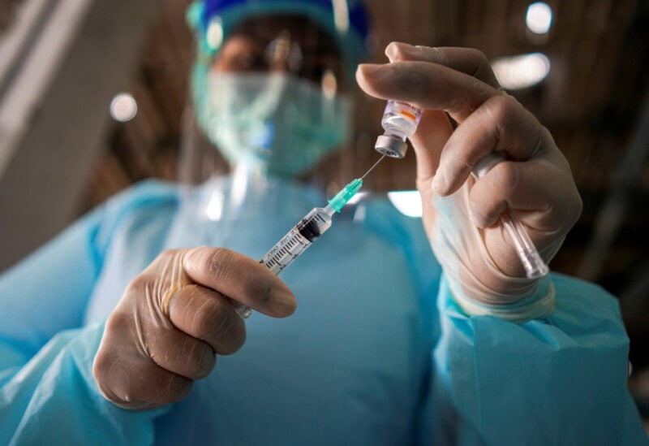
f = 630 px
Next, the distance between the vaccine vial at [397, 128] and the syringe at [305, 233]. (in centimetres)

Around 8.5 centimetres, point to point.

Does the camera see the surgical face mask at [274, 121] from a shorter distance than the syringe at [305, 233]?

no

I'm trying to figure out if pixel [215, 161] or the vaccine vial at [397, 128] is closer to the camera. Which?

The vaccine vial at [397, 128] is closer.

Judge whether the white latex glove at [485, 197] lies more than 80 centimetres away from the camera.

no

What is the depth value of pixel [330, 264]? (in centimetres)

That's 51.8 centimetres.

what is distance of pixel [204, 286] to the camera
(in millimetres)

Depth: 370 millimetres.

